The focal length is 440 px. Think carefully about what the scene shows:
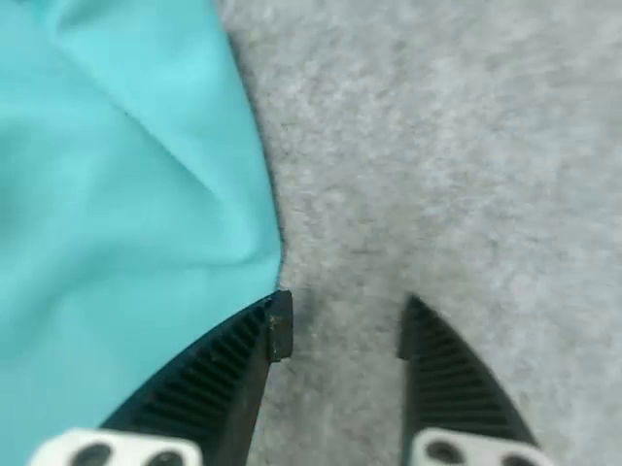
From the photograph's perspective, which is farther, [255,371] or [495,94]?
[495,94]

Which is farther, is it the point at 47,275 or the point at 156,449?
the point at 47,275

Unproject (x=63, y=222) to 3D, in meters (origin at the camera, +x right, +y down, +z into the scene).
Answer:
(-0.078, -0.003, 0.133)

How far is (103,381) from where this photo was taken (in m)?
0.156

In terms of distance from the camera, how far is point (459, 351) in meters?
0.101

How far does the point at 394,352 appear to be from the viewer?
18.3 cm

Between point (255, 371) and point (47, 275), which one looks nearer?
point (255, 371)

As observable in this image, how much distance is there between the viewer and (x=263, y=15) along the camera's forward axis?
0.140 meters

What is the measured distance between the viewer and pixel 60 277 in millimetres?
139

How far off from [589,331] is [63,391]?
0.224 metres

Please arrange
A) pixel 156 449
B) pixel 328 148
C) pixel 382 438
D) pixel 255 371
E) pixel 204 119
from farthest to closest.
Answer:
1. pixel 382 438
2. pixel 328 148
3. pixel 204 119
4. pixel 255 371
5. pixel 156 449

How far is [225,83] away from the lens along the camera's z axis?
13.0cm

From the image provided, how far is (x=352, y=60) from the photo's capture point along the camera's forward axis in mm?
150

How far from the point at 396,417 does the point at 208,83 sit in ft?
0.506

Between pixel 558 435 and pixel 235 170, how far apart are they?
205 millimetres

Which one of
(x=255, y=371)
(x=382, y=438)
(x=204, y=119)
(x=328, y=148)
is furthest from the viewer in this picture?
(x=382, y=438)

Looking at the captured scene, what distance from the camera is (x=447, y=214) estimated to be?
0.175 m

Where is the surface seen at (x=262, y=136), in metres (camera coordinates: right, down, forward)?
(-0.020, -0.033, 0.149)

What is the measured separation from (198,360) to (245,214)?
0.184 feet

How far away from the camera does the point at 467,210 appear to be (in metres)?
0.177

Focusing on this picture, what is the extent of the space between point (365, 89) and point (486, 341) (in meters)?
0.121

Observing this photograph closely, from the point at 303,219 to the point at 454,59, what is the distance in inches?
3.14

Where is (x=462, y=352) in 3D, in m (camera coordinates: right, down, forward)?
(0.032, 0.027, 0.101)
